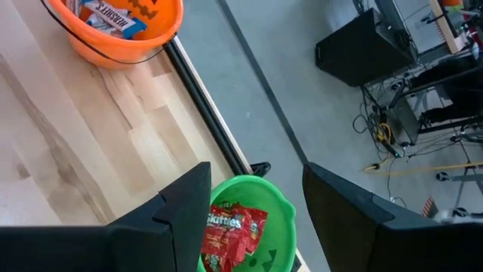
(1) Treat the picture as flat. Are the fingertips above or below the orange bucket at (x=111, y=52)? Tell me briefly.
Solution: The fingertips appear below the orange bucket at (x=111, y=52) in the picture.
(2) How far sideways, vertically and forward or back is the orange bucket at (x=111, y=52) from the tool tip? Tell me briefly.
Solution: 178 millimetres to the left, 43 millimetres up and 238 millimetres forward.
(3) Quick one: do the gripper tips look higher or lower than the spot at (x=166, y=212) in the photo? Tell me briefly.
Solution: In the photo, the gripper tips appear higher than the spot at (x=166, y=212).
